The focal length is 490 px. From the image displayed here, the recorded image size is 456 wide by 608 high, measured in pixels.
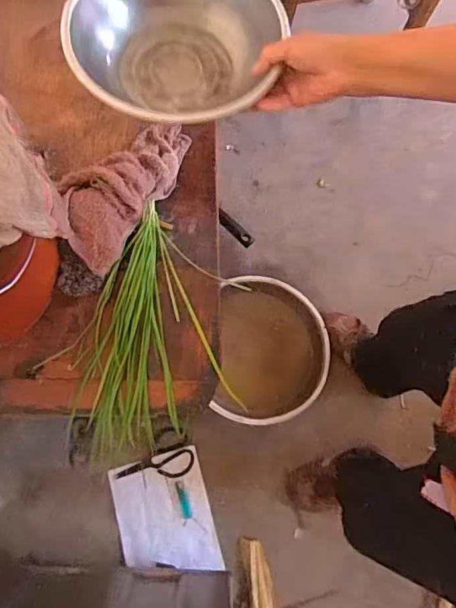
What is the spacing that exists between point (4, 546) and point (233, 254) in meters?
0.788

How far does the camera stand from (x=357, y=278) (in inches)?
48.57

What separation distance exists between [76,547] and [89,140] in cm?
84.0

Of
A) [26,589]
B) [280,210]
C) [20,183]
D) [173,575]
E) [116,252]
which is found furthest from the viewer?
[280,210]

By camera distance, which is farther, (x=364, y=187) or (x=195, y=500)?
(x=364, y=187)

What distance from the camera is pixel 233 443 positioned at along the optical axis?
1151 millimetres

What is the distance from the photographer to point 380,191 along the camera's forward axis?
4.230 ft

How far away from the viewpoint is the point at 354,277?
123.4 cm

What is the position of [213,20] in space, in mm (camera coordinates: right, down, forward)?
(-17, -342, 546)

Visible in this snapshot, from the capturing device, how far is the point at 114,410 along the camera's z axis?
57.5cm

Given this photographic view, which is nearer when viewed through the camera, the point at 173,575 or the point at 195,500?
the point at 173,575

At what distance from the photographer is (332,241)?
4.142 feet

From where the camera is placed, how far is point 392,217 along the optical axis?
4.193 ft

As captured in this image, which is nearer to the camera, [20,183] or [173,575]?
[20,183]

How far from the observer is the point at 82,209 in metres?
0.564

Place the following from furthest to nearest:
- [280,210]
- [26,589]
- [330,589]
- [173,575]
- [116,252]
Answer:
[280,210], [330,589], [173,575], [26,589], [116,252]

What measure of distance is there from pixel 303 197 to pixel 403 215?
257 mm

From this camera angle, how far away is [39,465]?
107.7 centimetres

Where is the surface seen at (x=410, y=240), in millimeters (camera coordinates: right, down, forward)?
(459, -169, 1260)

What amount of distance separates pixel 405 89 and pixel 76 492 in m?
1.008

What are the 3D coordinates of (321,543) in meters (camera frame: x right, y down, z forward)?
(0.189, 0.487, 1.116)

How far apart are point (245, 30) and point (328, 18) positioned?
97.5cm

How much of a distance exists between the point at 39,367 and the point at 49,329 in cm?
4.5
